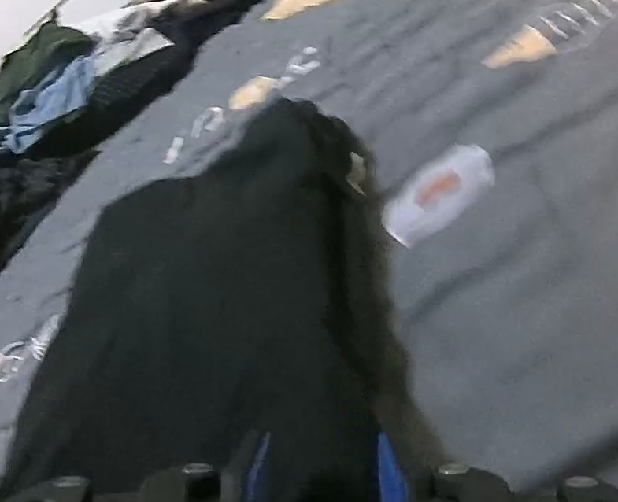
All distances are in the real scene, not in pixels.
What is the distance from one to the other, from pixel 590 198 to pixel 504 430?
0.113 m

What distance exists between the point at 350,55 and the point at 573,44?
0.267 metres

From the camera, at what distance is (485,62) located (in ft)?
1.287

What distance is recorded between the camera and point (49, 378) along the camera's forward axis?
367 millimetres

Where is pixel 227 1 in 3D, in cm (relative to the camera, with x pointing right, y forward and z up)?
(-16.9, 113.1, 51.7)

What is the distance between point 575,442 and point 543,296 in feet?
0.216

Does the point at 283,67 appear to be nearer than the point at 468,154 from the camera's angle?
No

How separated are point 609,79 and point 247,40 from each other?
2.305 ft

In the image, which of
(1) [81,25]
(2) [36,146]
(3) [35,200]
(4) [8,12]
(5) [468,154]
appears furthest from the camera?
(4) [8,12]

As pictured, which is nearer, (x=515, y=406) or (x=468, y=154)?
(x=515, y=406)

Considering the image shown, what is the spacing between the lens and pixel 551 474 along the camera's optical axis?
17.8 cm

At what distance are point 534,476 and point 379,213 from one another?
189 millimetres

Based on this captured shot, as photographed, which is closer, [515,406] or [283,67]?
[515,406]

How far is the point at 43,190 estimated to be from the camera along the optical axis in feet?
2.687

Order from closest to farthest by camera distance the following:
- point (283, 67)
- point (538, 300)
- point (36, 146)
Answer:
point (538, 300), point (283, 67), point (36, 146)

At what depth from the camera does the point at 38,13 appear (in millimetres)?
1845

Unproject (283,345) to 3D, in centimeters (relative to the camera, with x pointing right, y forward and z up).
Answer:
(-1.1, 24.2, -3.9)

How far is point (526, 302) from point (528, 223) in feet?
0.145

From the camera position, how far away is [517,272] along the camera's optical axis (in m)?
0.240

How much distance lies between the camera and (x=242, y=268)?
0.300 m

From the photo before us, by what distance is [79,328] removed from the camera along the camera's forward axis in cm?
39.0

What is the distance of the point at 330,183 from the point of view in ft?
1.055

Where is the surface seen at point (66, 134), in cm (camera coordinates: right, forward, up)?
(-42.4, 95.8, 21.1)
